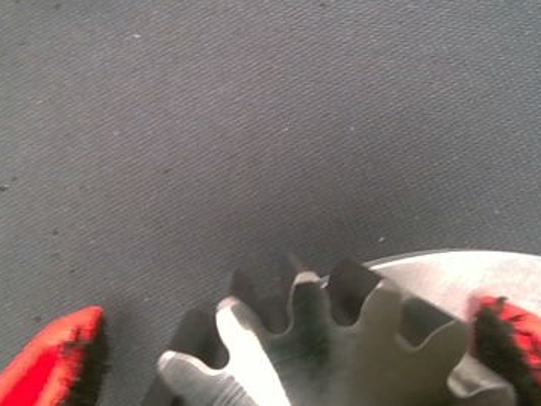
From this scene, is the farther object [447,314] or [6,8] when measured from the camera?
[6,8]

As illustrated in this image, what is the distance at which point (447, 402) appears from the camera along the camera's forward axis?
7.4 centimetres

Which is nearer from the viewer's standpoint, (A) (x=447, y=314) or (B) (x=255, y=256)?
(A) (x=447, y=314)

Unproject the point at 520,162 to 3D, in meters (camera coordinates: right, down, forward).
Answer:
(0.047, -0.008, 0.111)

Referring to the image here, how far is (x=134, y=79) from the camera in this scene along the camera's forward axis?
110 millimetres

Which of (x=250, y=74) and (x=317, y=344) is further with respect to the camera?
(x=250, y=74)

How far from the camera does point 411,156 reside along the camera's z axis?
111 mm

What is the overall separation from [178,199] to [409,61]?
0.169 ft

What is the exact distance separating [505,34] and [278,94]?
4.5 cm

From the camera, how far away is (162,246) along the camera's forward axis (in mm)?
111

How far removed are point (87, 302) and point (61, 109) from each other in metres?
0.037

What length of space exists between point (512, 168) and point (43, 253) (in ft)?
0.298

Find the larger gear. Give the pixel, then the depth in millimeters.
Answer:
[356, 364], 73 millimeters

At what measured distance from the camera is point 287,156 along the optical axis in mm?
111

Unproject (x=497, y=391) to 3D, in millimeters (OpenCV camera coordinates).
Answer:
(28, 23, 75)

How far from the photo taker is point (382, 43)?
111 millimetres

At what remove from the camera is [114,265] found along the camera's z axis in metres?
0.111

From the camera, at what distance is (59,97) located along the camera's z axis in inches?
4.33
